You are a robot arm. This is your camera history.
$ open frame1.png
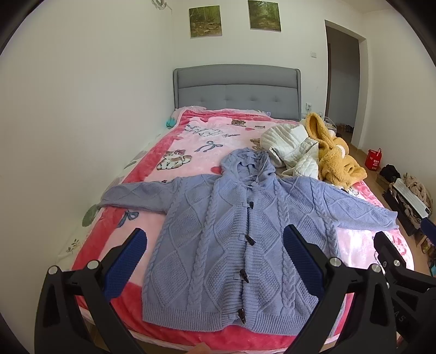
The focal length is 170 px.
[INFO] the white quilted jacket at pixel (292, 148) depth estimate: 699mm.
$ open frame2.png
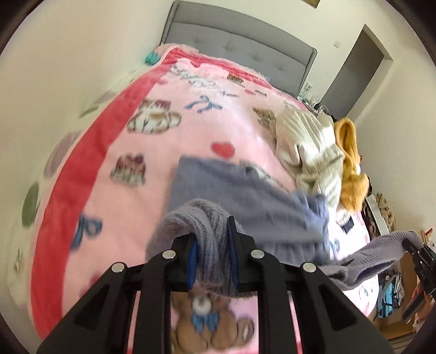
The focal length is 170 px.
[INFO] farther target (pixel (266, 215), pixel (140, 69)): Pixel (140, 69).
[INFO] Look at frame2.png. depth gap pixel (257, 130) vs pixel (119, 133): 248mm.
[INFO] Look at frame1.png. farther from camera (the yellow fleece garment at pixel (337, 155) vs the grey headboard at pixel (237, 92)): The grey headboard.
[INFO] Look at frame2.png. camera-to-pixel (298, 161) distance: 567mm.
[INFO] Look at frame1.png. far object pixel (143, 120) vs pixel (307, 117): Pixel (143, 120).
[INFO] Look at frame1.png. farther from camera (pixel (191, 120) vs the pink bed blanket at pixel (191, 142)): Pixel (191, 120).
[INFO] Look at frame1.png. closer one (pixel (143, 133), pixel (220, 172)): Pixel (220, 172).
